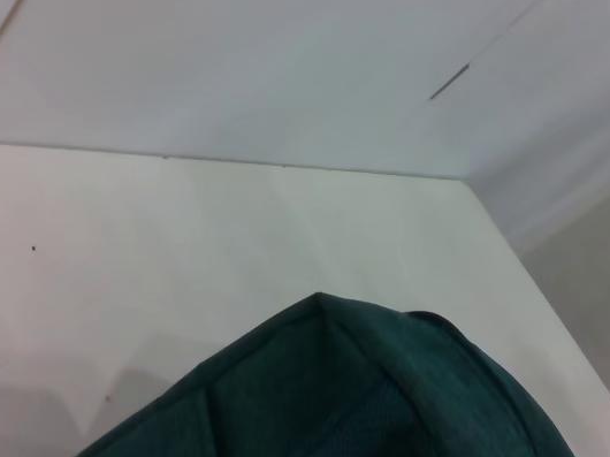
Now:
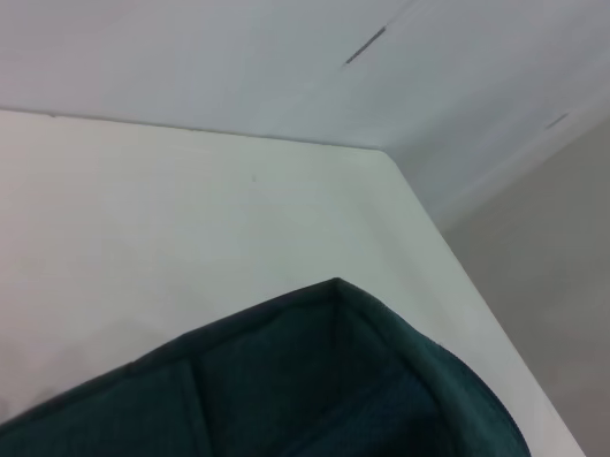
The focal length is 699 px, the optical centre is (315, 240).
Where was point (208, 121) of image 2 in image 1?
[299, 157]
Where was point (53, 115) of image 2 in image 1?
[165, 156]
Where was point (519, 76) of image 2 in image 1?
[600, 105]
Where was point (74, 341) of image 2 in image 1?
[189, 364]
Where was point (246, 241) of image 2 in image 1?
[336, 270]
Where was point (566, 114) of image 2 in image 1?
out of view
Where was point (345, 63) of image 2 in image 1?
[429, 100]
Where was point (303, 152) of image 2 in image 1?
[385, 184]
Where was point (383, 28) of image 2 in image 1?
[467, 65]
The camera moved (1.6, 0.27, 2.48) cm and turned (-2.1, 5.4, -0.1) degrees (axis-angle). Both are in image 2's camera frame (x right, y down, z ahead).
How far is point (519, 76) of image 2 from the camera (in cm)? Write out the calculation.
Match in image 1: (600, 105)
Lens distortion: small
Without the rotation = (600, 105) rotated by (2.1, -5.4, 0.1) degrees = (528, 84)
Parallax in x = 528 - 519 = 9 px, too small to triangulate
Estimated depth ≈ 83.8 cm
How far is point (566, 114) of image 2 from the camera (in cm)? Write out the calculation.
Match in image 1: out of view, so can't triangulate
Estimated depth ≈ 116.6 cm
